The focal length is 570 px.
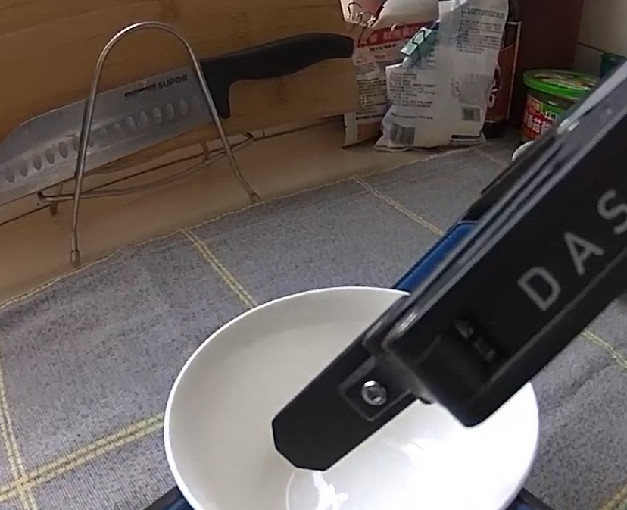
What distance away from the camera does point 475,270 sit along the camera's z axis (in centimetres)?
7.1

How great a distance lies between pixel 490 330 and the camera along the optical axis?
0.071 m

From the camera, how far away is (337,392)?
11.2 centimetres

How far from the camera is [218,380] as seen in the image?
17.3cm

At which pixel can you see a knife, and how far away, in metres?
[146, 123], 0.373 metres

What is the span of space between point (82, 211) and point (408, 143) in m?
0.294

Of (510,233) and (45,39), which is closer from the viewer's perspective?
(510,233)

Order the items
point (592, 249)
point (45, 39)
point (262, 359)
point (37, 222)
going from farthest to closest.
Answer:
point (37, 222) > point (45, 39) > point (262, 359) > point (592, 249)

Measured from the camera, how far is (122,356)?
28.2 cm

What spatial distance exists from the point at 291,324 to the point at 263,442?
0.138ft

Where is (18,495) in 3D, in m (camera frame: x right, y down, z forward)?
(-0.133, 0.099, 0.207)

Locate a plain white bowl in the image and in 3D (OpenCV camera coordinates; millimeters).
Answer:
[245,427], at (-22, 54, 171)

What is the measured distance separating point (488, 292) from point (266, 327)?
126 millimetres

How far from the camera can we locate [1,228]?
423 millimetres

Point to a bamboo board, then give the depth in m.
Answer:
(92, 18), 0.350 m

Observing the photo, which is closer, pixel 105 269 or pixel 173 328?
pixel 173 328

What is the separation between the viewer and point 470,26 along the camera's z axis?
481 mm

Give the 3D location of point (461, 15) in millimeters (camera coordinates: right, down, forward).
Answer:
(130, -225, 474)

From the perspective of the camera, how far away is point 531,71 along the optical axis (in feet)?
1.760

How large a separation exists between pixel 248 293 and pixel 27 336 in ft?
0.444
